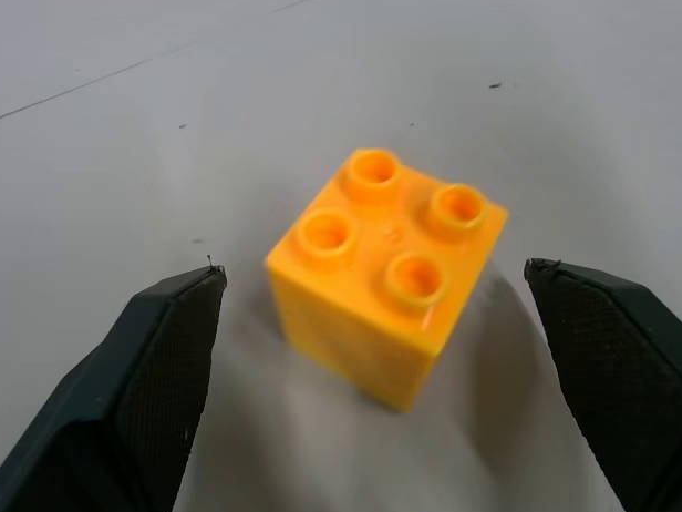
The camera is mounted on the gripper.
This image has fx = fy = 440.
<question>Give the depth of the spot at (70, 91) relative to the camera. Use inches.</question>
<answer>about 6.0 in</answer>
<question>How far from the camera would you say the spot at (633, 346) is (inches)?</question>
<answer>about 2.5 in</answer>
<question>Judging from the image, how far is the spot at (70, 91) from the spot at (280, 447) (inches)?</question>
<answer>about 5.7 in</answer>
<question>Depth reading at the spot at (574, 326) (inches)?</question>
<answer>about 3.2 in</answer>
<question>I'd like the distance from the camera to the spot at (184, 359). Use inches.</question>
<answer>about 2.9 in</answer>
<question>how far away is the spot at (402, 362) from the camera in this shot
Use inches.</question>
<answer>about 3.2 in</answer>
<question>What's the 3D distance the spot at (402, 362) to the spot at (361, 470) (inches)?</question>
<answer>about 1.0 in</answer>
